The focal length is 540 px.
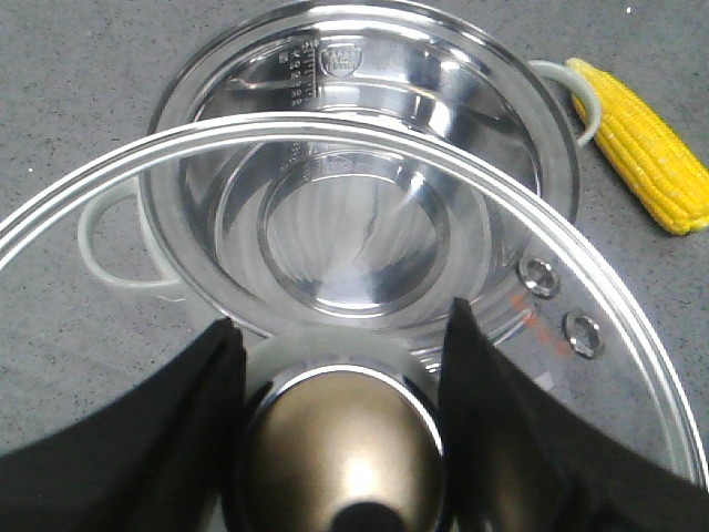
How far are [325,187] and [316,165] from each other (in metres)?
0.017

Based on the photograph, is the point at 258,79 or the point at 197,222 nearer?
the point at 197,222

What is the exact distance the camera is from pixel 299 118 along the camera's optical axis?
0.175 metres

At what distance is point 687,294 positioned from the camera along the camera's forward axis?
42.1 cm

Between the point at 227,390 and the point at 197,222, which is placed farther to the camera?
the point at 197,222

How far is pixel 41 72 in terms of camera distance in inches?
19.15

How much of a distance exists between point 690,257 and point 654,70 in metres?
0.204

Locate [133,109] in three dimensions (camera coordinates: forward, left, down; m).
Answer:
(0.473, 0.192, -0.114)

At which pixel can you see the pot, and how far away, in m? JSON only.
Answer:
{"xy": [421, 67], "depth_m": 0.368}

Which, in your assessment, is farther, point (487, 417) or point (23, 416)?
point (23, 416)

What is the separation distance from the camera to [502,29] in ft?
1.793

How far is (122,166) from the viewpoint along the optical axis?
162 mm

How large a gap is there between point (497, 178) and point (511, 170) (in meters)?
0.166

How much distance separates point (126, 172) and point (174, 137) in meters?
0.017

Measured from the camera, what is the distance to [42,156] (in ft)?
1.459

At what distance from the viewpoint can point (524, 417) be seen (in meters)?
0.083

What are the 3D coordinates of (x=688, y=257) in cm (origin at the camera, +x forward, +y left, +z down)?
(43.7, -26.6, 1.3)

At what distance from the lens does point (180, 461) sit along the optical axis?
0.082 m

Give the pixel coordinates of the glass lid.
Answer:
[334, 124]
